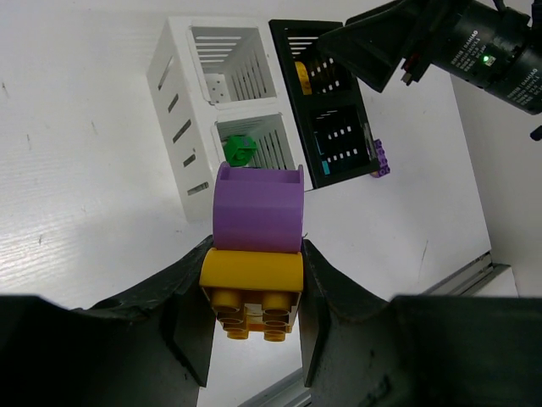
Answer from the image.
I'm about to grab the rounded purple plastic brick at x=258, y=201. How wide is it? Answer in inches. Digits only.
1.2
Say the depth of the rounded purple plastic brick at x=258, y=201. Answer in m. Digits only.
0.115
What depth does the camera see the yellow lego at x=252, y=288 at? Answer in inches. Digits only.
4.2
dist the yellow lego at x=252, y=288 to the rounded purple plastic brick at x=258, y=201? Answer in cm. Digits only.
2.9
